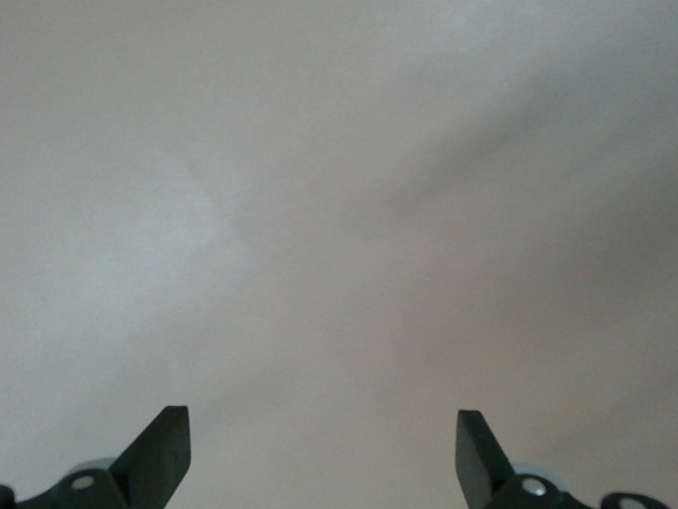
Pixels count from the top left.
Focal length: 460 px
How far off is the point at (x=66, y=350) from whoever took this picture (millimeters)? Tell me briefly.
Looks like 464 millimetres.
What is the depth value of the point at (x=492, y=170) (millimeters)? Tell me briefly.
423 millimetres or so.
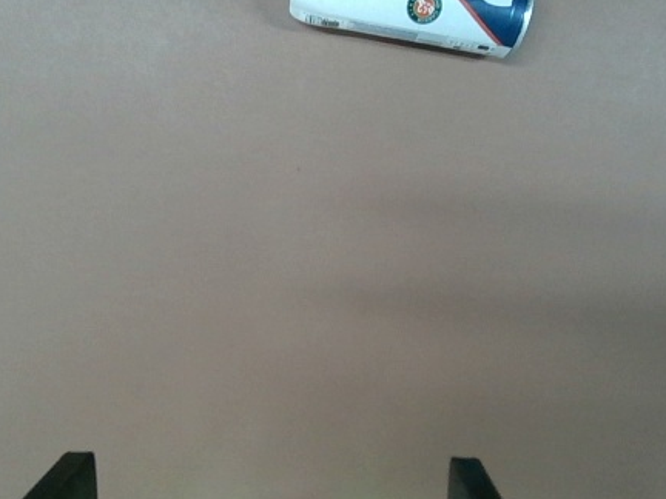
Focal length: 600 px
How far off is the point at (x=346, y=234) from whoever took this picture (millimeters)? Tell me briefly.
Looks like 650 millimetres.
What is the depth value of the point at (x=617, y=237) (millimeters)? Tell me briefly.
664 millimetres or so.
